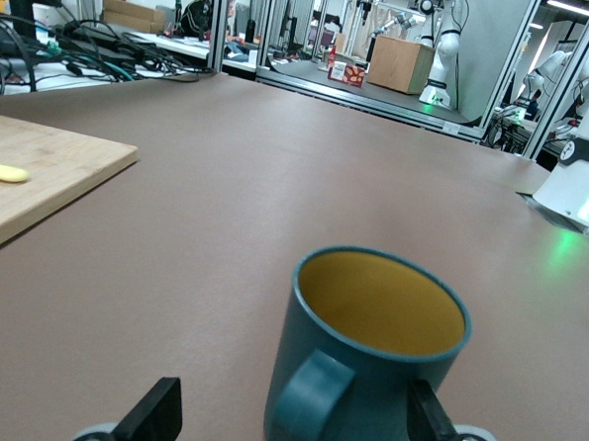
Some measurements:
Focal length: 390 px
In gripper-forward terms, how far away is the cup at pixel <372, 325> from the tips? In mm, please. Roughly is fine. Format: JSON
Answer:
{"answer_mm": 44}
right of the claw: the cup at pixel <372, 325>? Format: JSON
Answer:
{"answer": true}
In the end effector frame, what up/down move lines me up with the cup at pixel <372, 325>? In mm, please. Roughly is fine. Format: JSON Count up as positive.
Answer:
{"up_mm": 13}
